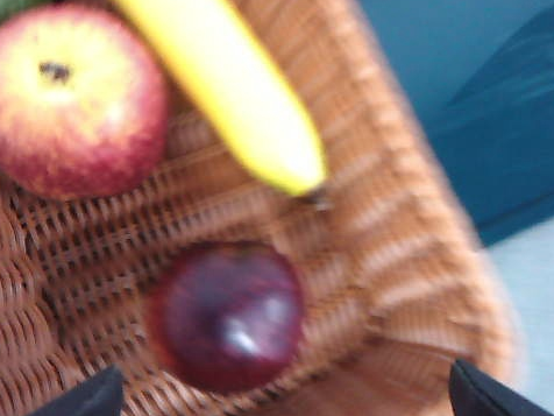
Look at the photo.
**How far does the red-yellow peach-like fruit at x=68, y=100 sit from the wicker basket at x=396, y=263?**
14.2 centimeters

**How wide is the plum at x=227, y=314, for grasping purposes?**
5.6 centimeters

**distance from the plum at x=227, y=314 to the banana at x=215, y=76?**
10.2 centimeters

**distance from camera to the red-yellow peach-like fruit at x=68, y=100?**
17.7 centimeters

